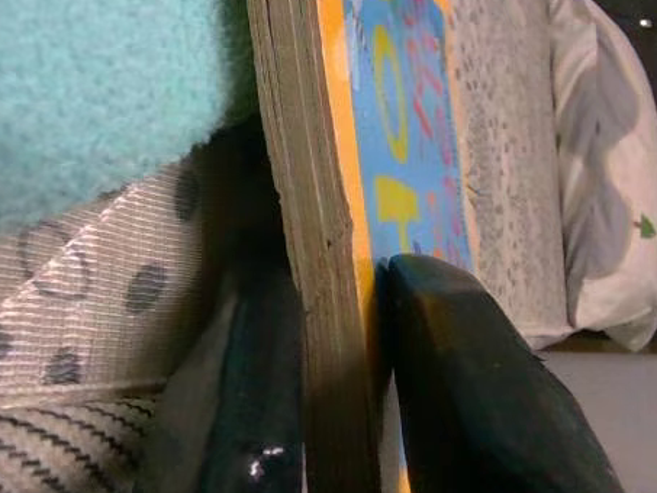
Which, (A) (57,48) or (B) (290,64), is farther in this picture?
(B) (290,64)

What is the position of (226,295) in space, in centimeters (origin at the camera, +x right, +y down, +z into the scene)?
(-1.4, 0.7, 8.3)

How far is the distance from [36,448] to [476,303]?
0.196 ft

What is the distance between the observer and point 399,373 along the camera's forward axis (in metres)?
0.09

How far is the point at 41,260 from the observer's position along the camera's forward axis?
0.07m

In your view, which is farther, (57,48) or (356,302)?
(356,302)

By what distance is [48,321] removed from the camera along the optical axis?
7.2 centimetres

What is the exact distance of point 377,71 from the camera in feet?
0.39

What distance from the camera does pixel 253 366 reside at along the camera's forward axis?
69mm

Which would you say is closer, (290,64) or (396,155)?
(290,64)

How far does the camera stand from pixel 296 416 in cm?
6.5

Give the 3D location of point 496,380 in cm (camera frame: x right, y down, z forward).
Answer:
(1.9, 1.5, 6.6)

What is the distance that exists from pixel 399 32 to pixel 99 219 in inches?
3.97

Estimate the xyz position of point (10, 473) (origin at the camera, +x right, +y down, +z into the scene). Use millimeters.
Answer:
(-36, 26, 66)

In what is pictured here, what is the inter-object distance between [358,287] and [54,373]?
0.04 m

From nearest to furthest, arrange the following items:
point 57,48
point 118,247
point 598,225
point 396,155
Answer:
point 57,48 → point 118,247 → point 396,155 → point 598,225

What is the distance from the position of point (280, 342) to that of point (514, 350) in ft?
0.09

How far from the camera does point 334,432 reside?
0.275 feet

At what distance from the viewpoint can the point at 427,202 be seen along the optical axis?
15.5 cm

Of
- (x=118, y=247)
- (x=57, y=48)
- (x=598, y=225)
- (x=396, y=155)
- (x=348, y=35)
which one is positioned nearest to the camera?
(x=57, y=48)

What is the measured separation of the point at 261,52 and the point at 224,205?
27mm

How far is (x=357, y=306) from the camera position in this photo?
0.08 m

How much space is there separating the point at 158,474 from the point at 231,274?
0.106 feet
